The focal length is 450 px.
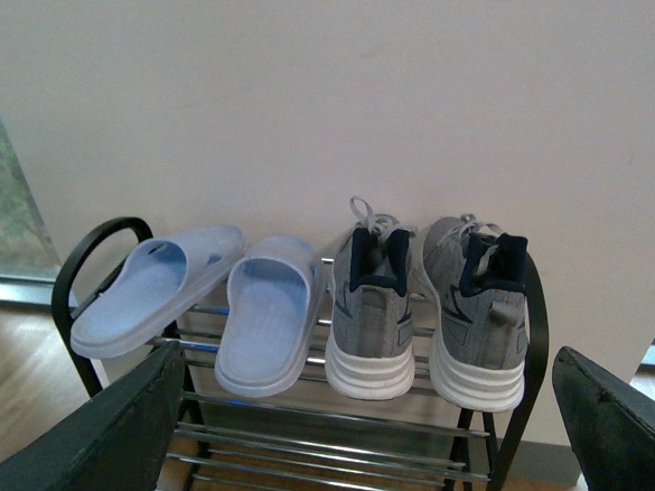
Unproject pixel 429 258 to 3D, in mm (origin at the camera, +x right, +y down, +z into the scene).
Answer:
(106, 14, 463)

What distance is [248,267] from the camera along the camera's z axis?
1.721ft

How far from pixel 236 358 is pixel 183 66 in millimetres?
326

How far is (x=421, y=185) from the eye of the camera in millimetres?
515

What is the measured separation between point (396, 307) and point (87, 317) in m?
0.297

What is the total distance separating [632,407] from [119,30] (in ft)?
1.867

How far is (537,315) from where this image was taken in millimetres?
378

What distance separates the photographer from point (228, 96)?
1.679 feet

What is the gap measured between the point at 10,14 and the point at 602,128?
2.151ft

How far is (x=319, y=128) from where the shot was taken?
510mm

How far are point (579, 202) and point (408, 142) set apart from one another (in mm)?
207

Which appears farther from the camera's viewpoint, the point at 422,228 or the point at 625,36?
the point at 422,228

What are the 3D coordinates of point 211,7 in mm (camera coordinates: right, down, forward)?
(-120, -246, 466)

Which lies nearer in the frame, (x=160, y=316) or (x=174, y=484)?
(x=160, y=316)

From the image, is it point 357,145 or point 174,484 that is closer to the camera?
point 357,145

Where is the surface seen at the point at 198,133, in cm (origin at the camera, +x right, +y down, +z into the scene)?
(-15.5, -13.4, 54.0)

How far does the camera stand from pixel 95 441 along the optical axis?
67 mm

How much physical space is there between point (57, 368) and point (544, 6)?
4.015 feet

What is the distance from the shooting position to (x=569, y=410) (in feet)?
0.300

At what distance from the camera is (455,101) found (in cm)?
47.0

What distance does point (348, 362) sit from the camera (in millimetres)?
390

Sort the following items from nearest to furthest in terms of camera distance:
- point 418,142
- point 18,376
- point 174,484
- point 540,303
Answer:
point 540,303 < point 418,142 < point 174,484 < point 18,376

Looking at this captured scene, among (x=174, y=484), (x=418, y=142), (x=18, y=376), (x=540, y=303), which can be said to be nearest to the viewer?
(x=540, y=303)
